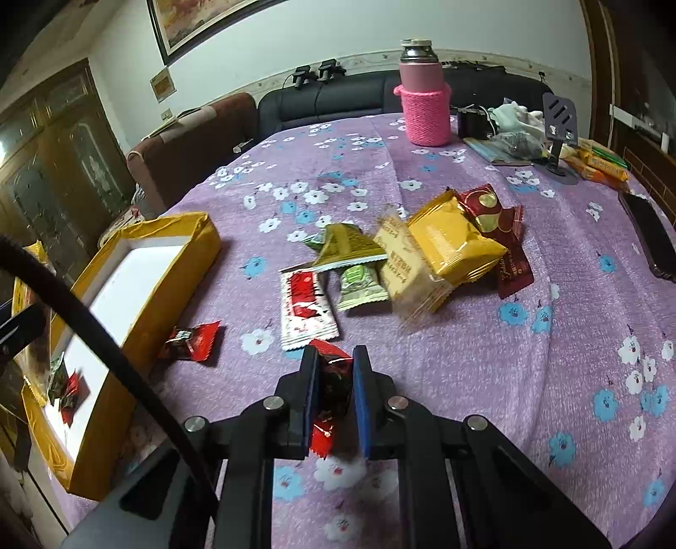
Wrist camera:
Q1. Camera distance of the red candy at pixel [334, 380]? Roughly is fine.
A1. Looks like 0.11 m.

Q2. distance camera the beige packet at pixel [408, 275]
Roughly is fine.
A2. Its depth is about 0.16 m.

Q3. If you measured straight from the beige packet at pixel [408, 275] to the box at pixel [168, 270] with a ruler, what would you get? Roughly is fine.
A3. I get 0.19 m.

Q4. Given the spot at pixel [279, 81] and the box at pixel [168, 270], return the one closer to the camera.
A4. Going with the box at pixel [168, 270].

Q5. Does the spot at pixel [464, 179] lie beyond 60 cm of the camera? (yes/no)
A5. no

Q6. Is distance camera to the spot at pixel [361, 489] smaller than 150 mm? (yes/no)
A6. yes

